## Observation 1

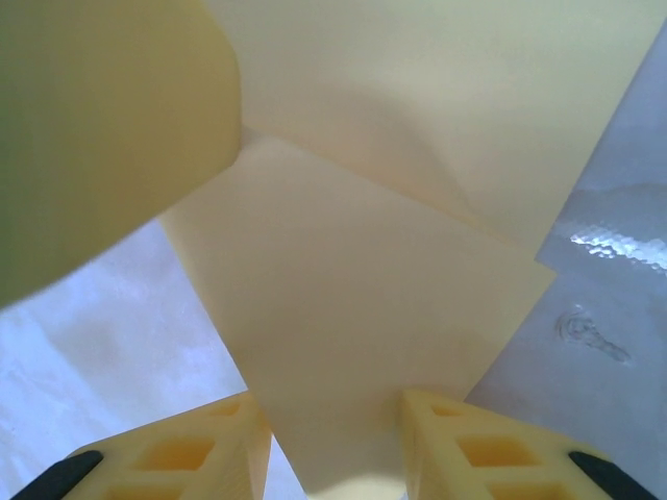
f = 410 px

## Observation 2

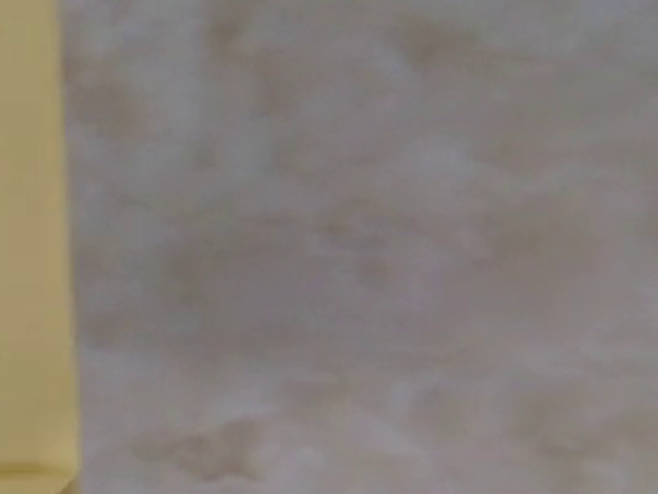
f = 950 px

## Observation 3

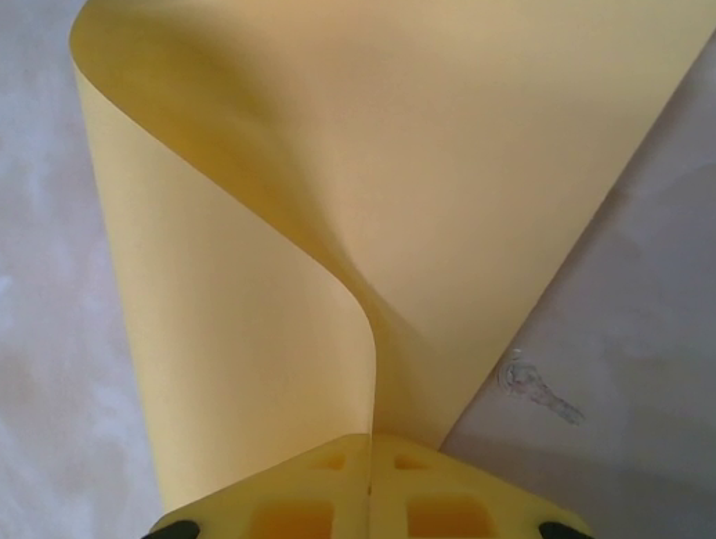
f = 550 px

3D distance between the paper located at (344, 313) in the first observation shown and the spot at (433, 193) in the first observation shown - 3.4 cm
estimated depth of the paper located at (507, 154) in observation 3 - 7.8 cm
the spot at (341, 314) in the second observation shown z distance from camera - 39.1 cm
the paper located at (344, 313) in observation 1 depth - 9.6 cm
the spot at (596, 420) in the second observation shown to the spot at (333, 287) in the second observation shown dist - 12.6 cm
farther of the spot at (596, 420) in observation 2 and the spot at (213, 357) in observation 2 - the spot at (213, 357) in observation 2
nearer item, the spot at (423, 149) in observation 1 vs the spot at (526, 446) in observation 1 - the spot at (526, 446) in observation 1
